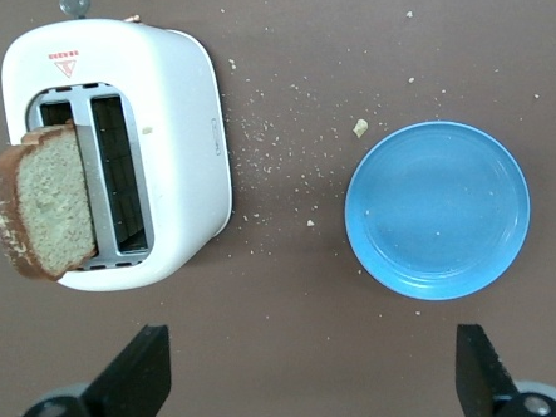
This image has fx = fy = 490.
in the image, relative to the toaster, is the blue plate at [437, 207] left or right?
right
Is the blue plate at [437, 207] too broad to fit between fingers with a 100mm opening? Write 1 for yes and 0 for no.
1
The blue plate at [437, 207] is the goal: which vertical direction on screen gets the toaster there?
down
